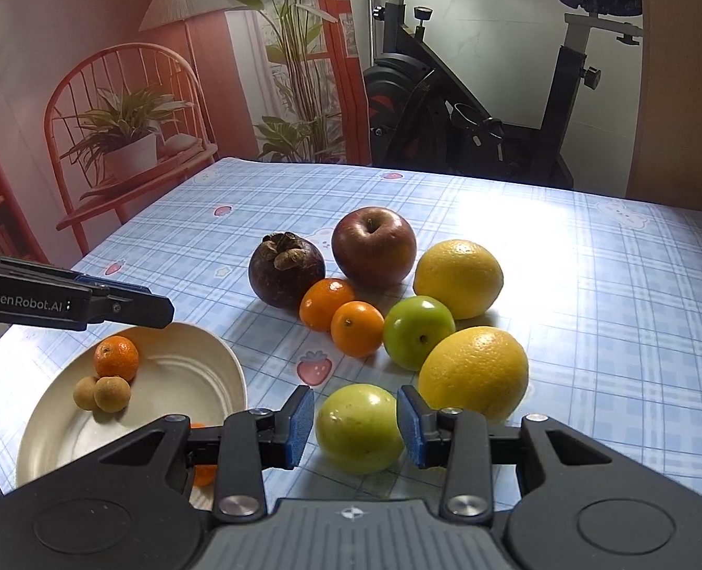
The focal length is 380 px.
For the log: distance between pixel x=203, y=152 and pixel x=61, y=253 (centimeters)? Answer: Just about 45.9 cm.
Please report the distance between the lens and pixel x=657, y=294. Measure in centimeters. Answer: The depth is 25.3 cm.
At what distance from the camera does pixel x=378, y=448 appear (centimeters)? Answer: Its depth is about 17.7 cm.
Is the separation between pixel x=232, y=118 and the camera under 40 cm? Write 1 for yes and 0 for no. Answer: 0
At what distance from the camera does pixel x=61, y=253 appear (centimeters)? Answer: Pixel x=61, y=253 sits about 77.9 cm away.
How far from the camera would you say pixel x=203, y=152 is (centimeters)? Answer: Pixel x=203, y=152 sits about 93.0 cm away.
